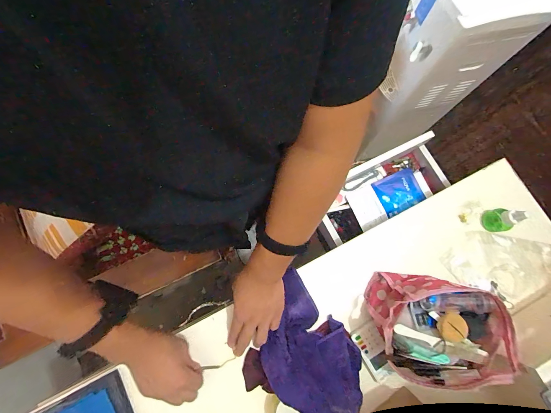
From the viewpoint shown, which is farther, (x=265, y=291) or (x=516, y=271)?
(x=516, y=271)

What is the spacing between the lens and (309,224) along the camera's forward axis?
1.056 feet

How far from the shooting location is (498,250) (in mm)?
519

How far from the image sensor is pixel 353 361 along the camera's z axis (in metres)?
0.45

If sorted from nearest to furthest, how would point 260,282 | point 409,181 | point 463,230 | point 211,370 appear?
1. point 260,282
2. point 211,370
3. point 463,230
4. point 409,181

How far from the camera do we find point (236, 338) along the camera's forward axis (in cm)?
46.1

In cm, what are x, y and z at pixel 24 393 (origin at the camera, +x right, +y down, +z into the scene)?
(-65.9, 49.3, 71.4)

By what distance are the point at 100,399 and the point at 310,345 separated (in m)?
0.34

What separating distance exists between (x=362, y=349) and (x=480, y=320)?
0.611 ft

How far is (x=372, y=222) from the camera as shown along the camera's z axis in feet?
2.00

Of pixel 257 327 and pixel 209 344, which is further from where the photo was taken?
pixel 209 344

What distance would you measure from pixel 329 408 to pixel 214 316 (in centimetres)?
23.5

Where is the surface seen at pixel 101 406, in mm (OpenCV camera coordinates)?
(-275, 316, 430)

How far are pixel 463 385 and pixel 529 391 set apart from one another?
0.258 feet

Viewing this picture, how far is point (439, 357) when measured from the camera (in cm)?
40.3

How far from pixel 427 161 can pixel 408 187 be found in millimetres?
102

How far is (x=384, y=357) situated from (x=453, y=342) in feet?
0.36

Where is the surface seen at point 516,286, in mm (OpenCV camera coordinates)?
(444, 148, 501)

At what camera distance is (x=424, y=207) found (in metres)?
0.60

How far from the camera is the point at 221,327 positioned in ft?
1.58

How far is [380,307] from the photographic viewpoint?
46.5 cm

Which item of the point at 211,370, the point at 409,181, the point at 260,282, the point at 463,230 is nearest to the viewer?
the point at 260,282

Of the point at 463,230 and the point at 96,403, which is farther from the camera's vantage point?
the point at 463,230
